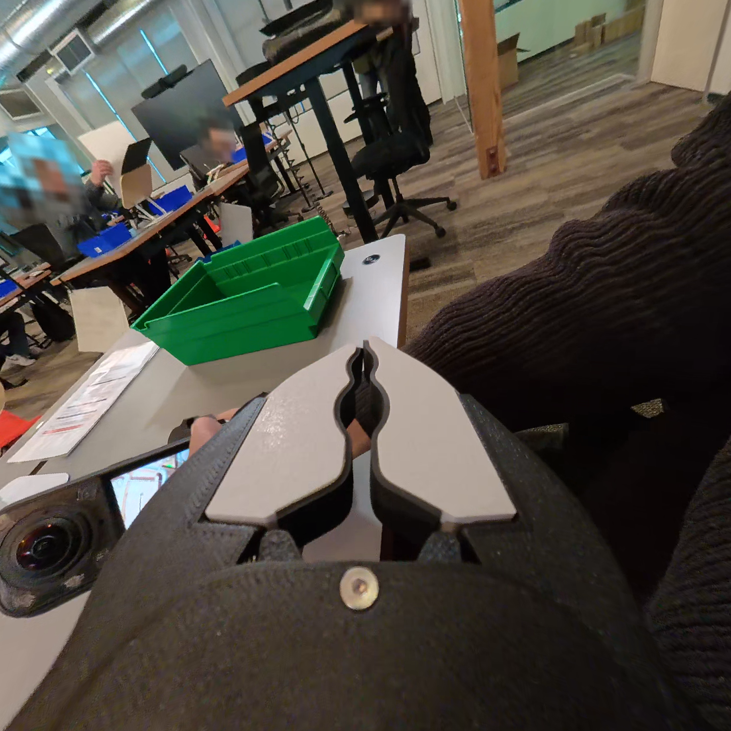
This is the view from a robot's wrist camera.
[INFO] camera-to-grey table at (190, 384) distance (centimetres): 51.5
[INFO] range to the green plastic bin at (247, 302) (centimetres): 42.0
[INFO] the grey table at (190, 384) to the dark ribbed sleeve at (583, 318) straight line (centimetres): 52.7
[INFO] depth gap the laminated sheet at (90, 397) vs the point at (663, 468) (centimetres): 43.9
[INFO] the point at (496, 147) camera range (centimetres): 237.4
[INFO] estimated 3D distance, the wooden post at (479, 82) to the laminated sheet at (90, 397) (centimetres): 276.4
